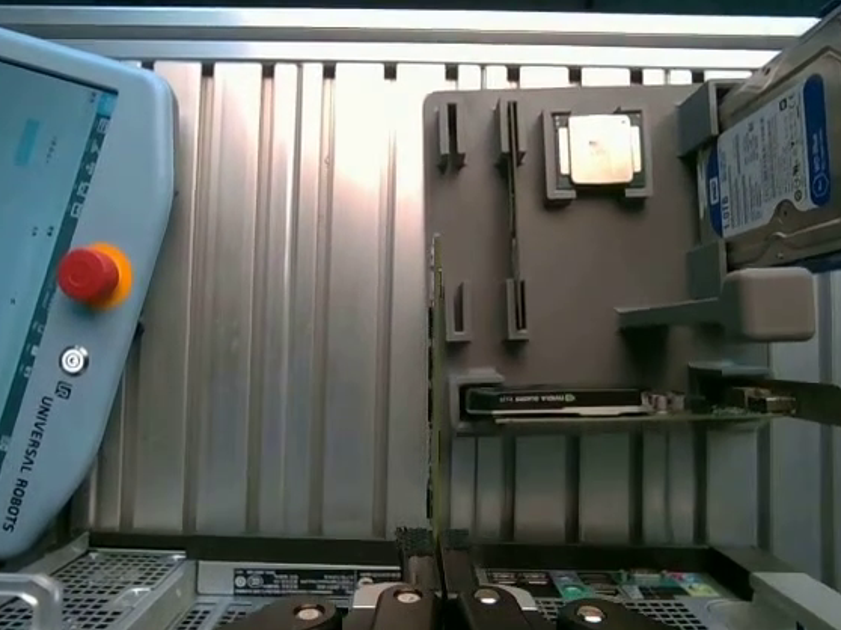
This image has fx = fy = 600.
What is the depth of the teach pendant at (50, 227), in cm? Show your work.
True size ≈ 27.6 cm
Edges: (50, 42), (50, 519)
Size in the image = 519 - 42 = 477 px
Depth = focal length · true size / size in the image = 600 · 27.6 / 477 = 34.7 cm
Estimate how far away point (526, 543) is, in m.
0.357
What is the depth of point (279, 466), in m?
0.367
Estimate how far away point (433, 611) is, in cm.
10.4
